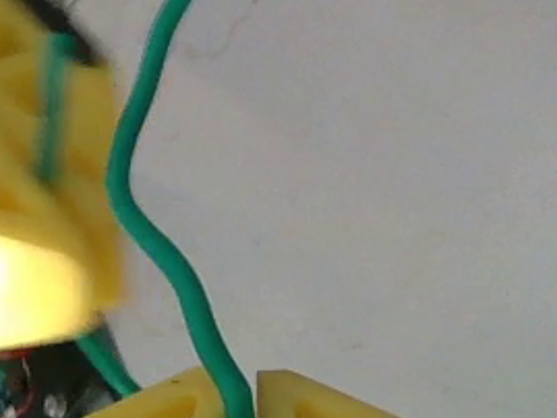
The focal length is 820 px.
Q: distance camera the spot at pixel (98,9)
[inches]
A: About 23.9 in
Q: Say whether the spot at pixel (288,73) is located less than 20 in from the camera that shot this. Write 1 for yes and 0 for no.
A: 1
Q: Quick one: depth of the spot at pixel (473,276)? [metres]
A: About 0.317 m
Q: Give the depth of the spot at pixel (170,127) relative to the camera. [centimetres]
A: About 48.6 cm
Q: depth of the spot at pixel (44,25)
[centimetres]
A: About 13.0 cm
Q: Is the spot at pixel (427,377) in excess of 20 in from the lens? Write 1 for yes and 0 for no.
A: 0
